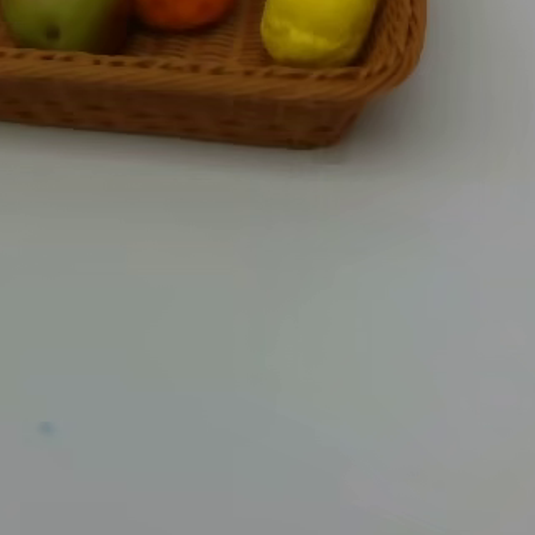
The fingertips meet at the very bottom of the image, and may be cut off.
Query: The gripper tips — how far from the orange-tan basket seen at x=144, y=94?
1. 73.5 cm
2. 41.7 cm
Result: 2
